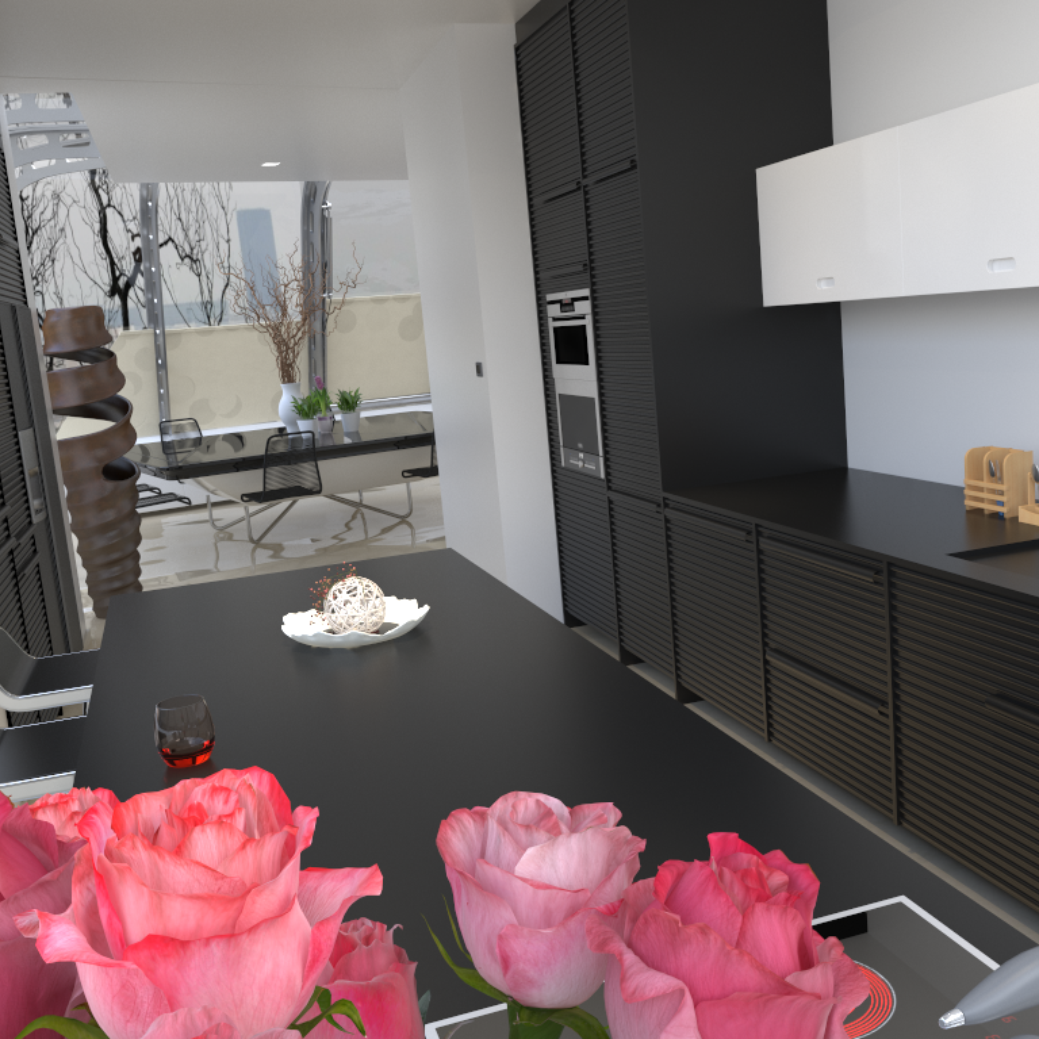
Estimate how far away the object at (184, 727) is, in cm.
201.6
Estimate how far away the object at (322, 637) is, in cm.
279.6
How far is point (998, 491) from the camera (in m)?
3.56
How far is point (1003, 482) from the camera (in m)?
3.58
